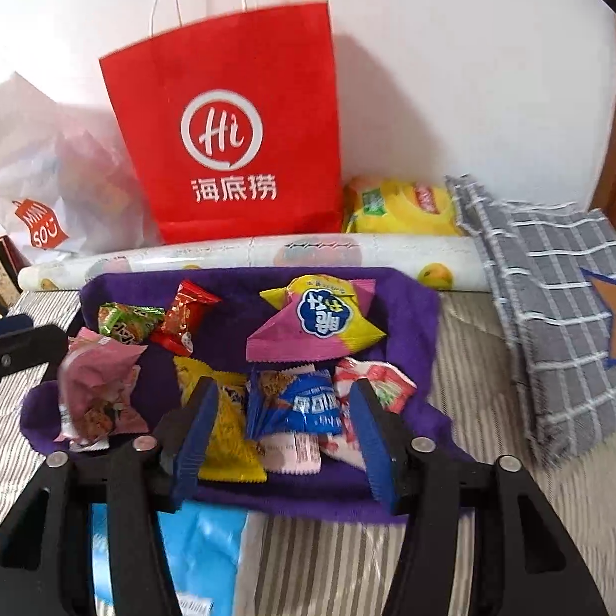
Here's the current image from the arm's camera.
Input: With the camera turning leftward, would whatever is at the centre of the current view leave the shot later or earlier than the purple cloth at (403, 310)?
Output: later
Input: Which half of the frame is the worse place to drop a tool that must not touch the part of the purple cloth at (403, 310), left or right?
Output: right
